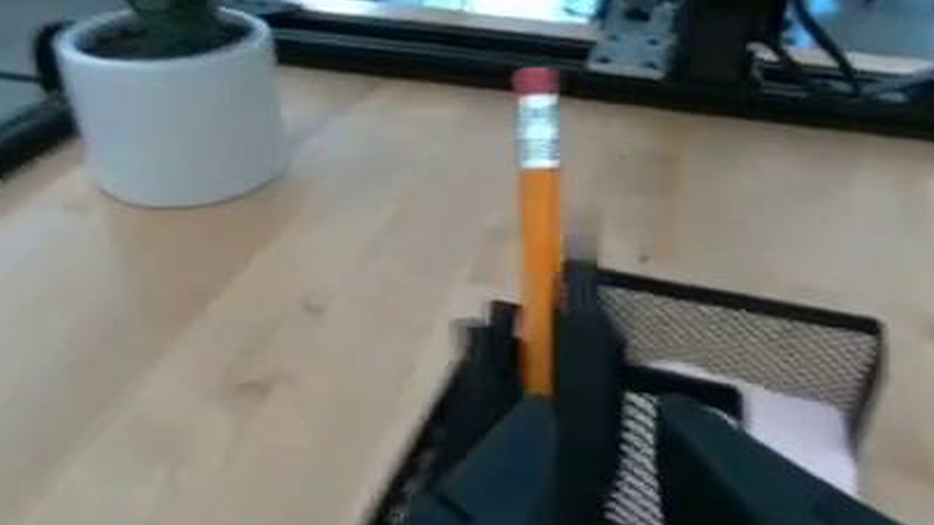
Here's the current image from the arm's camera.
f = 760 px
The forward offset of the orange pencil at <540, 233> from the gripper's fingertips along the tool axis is 0.036 metres.
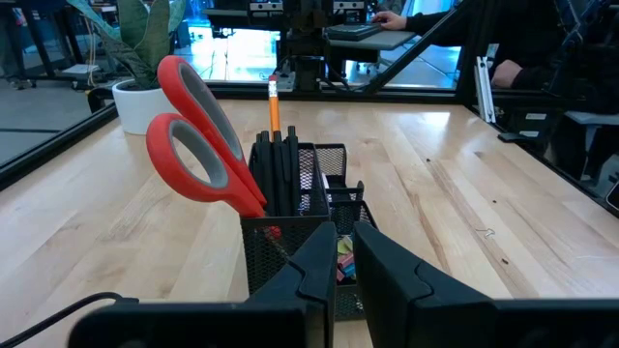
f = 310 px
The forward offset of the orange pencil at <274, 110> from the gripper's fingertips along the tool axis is 0.177 metres.
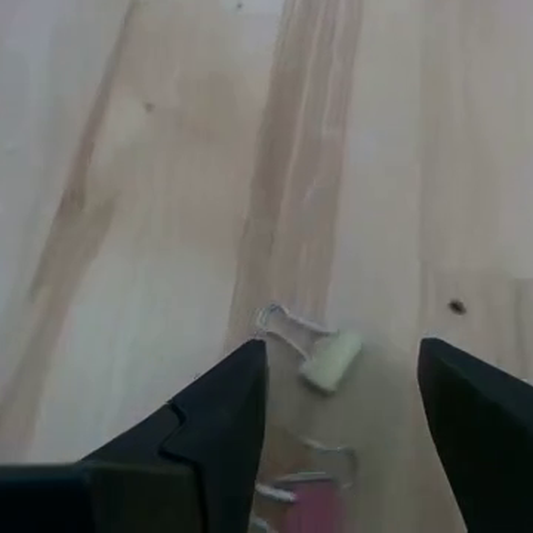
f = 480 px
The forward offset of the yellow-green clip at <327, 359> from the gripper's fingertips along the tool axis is 0.008 metres.
